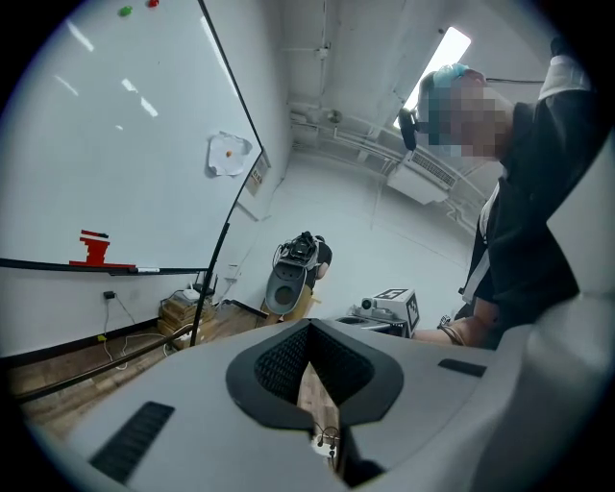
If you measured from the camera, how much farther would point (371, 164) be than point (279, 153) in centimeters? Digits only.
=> 36
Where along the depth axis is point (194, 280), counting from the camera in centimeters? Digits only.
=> 145
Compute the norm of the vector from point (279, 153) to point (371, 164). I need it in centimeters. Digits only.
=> 170
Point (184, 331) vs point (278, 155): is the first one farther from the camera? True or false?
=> false
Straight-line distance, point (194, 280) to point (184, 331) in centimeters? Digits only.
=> 86
